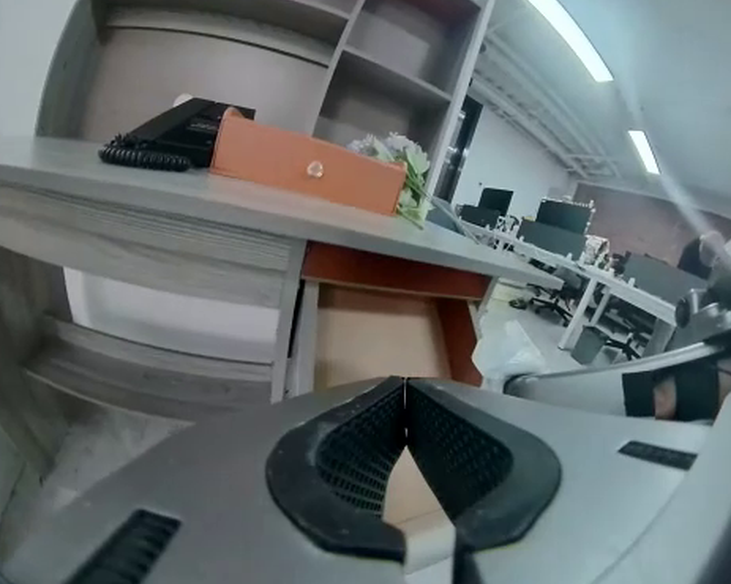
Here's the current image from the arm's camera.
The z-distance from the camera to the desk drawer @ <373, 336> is 1 ft.
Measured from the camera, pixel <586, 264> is 5 ft away.
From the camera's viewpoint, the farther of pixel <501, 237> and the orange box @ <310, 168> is pixel <501, 237>.
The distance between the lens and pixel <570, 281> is 8 ft.
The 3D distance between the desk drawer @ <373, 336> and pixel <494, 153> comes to 14 ft.
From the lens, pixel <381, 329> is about 1 ft away.
